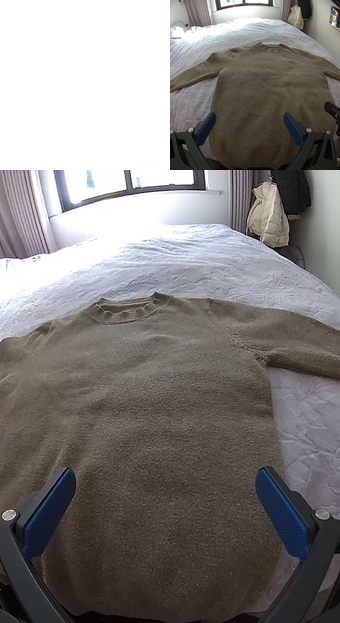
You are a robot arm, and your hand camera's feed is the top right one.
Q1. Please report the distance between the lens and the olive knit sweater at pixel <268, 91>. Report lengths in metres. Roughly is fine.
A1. 0.21 m

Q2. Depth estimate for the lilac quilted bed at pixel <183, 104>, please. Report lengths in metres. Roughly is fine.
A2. 0.19 m

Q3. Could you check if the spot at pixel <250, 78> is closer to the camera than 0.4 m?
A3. Yes

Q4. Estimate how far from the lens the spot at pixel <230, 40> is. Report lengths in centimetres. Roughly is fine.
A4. 46 cm

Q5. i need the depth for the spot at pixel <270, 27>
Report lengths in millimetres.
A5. 670 mm

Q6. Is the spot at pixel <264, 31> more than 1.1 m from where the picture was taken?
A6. No

